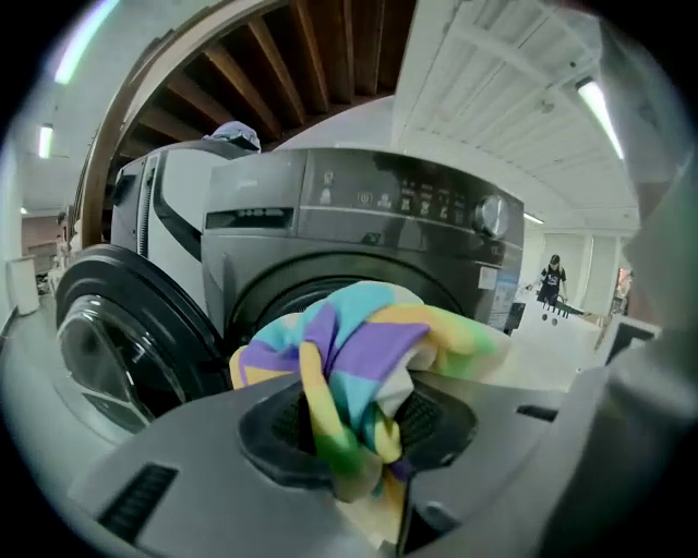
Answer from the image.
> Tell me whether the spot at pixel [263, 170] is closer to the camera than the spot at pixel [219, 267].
Yes
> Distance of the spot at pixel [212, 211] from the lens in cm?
23.1cm
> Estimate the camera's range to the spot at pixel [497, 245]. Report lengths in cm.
21.0cm
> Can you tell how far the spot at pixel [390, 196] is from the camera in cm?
20.2cm
